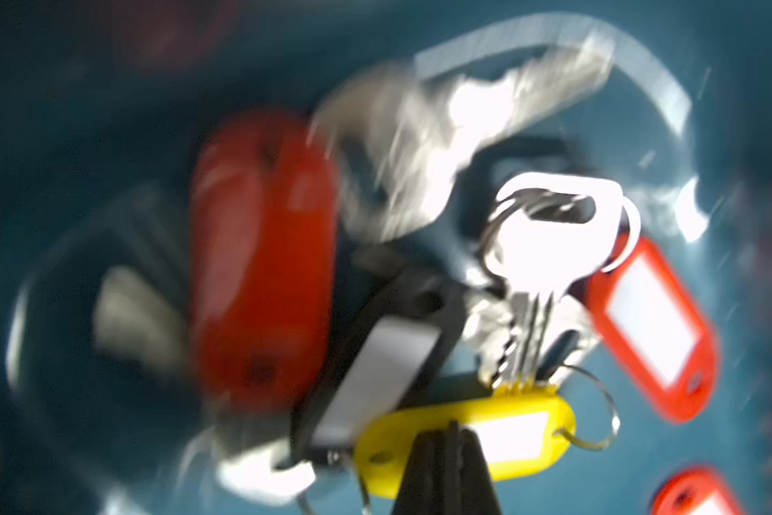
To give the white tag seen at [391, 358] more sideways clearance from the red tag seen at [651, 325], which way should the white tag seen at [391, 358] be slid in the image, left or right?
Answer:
left
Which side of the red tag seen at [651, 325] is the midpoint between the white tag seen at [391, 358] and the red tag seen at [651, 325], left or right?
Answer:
left
